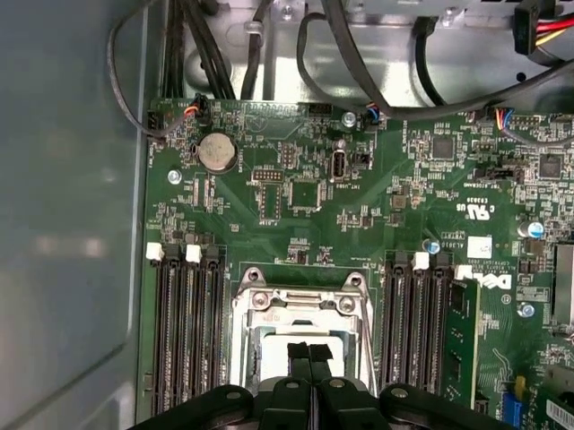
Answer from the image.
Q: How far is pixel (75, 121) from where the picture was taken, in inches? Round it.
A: That's 6in.
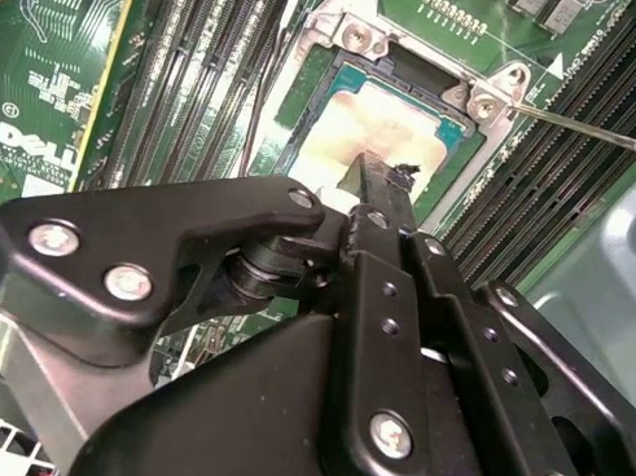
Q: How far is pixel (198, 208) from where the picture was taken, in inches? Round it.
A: That's 4in.
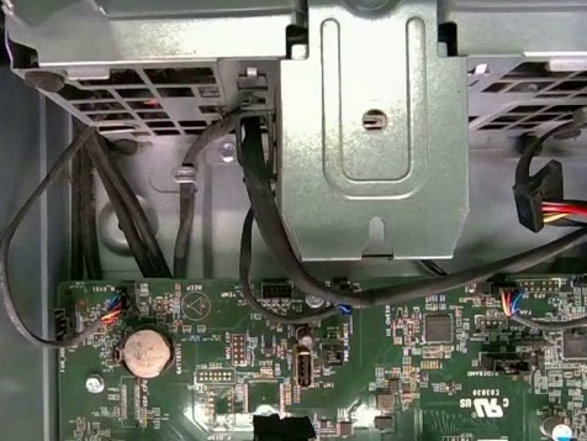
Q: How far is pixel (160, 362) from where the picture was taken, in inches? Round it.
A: That's 8in.
